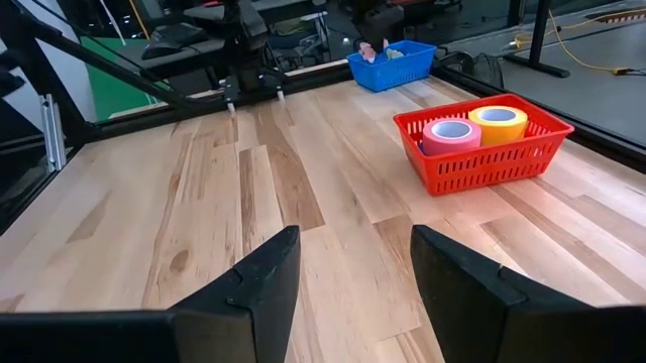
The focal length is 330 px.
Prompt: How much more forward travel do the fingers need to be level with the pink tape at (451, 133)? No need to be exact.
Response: I'd say 26cm.

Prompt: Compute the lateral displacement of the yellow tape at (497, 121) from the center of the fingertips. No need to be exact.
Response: I'd say 17cm to the right.

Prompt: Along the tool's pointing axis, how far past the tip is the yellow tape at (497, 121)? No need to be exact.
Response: It's 26cm.

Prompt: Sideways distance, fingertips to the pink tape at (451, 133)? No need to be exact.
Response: Best guess: 12cm to the right.

